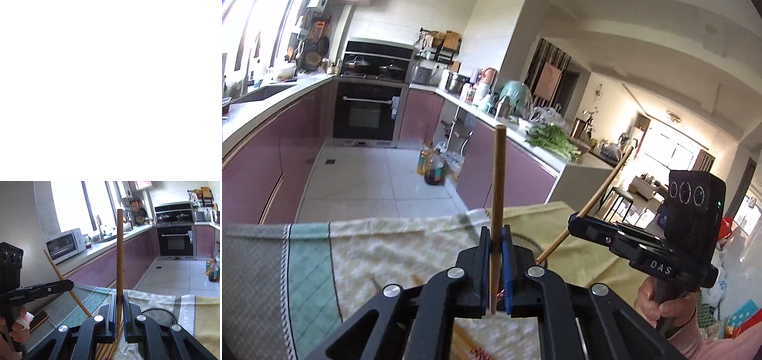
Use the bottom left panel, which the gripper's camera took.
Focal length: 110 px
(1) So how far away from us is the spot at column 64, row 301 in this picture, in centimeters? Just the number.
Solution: 52.1
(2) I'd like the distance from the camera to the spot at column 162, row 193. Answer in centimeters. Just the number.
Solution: 205.1
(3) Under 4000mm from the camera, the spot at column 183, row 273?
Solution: yes
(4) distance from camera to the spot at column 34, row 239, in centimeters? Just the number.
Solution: 50.0
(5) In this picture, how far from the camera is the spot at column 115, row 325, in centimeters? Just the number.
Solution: 7.7
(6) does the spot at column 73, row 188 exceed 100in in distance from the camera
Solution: no
